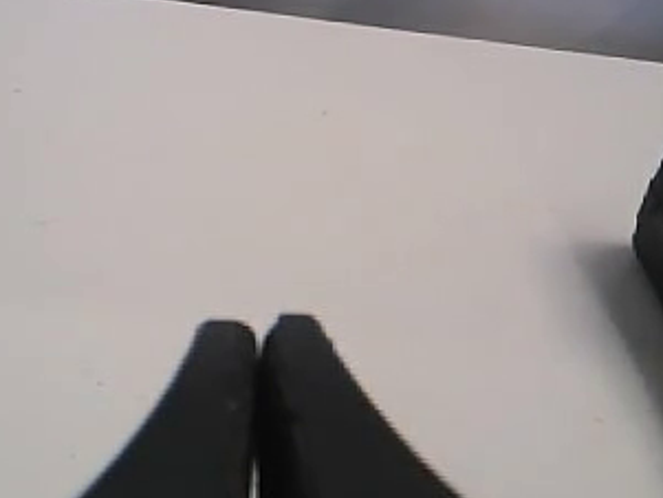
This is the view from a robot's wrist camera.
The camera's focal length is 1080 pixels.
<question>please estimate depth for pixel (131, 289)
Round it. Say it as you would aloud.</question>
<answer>Forty-three centimetres.</answer>
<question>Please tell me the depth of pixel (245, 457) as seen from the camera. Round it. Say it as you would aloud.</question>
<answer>Nine centimetres.</answer>
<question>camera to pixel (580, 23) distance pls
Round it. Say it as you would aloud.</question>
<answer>Eighty-nine centimetres.</answer>
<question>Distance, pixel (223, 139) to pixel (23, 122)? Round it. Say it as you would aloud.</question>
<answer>Ten centimetres.</answer>
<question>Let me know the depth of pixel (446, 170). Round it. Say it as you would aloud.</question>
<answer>Fifty-five centimetres.</answer>
